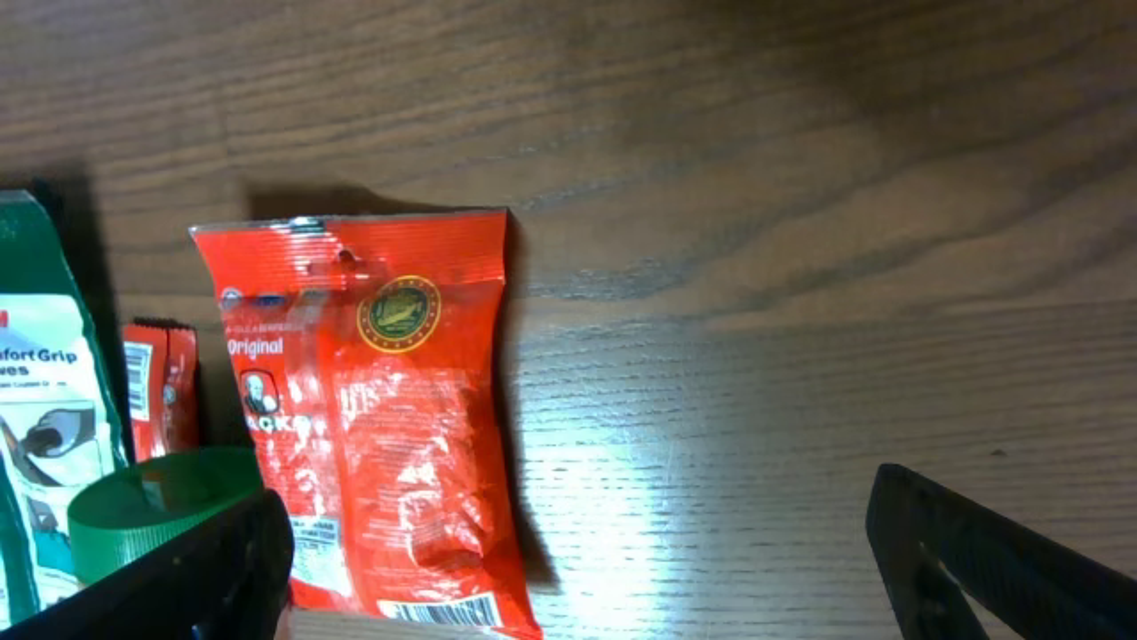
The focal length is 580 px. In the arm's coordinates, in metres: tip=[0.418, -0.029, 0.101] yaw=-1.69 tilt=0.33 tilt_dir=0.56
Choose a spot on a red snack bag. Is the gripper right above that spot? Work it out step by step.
Red snack bag: pixel (361, 296)
Where the gripper would land: (632, 365)
Offset right in the image ~ -0.091 m
Offset up in the image ~ 0.024 m
Image right, in the arm's axes = (cos(yaw), sin(yaw)) = (cos(-1.69), sin(-1.69)) = (-0.119, -0.993)
Image up, in the arm's axes = (-sin(yaw), cos(yaw)) = (0.993, -0.119)
Move = offset right * image right + offset up * image up = -0.091 * (-0.119, -0.993) + 0.024 * (0.993, -0.119) = (0.035, 0.088) m
Goal = tip + move = (0.418, -0.029) + (0.035, 0.088) = (0.453, 0.059) m
Length of the move = sqrt(0.035**2 + 0.088**2) = 0.095 m
Lined up (within 0.02 m)? 0.095 >= 0.02, so no
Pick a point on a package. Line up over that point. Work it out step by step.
Package: pixel (160, 344)
Where the gripper would land: (632, 365)
Offset right in the image ~ -0.198 m
Offset up in the image ~ -0.002 m
Image right, in the arm's axes = (cos(yaw), sin(yaw)) = (cos(-1.69), sin(-1.69)) = (-0.119, -0.993)
Image up, in the arm's axes = (-sin(yaw), cos(yaw)) = (0.993, -0.119)
Move = offset right * image right + offset up * image up = -0.198 * (-0.119, -0.993) + (-0.002) * (0.993, -0.119) = (0.022, 0.197) m
Goal = tip + move = (0.418, -0.029) + (0.022, 0.197) = (0.440, 0.168) m
Length of the move = sqrt(0.022**2 + 0.197**2) = 0.198 m
Already lined up (within 0.02 m)? 0.198 >= 0.02, so no
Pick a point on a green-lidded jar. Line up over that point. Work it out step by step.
Green-lidded jar: pixel (155, 498)
Where the gripper would land: (632, 365)
Offset right in the image ~ -0.168 m
Offset up in the image ~ -0.050 m
Image right, in the arm's axes = (cos(yaw), sin(yaw)) = (cos(-1.69), sin(-1.69)) = (-0.119, -0.993)
Image up, in the arm's axes = (-sin(yaw), cos(yaw)) = (0.993, -0.119)
Move = offset right * image right + offset up * image up = -0.168 * (-0.119, -0.993) + (-0.050) * (0.993, -0.119) = (-0.030, 0.173) m
Goal = tip + move = (0.418, -0.029) + (-0.030, 0.173) = (0.388, 0.144) m
Length of the move = sqrt((-0.030)**2 + 0.173**2) = 0.176 m
Already lined up (within 0.02 m)? 0.176 >= 0.02, so no
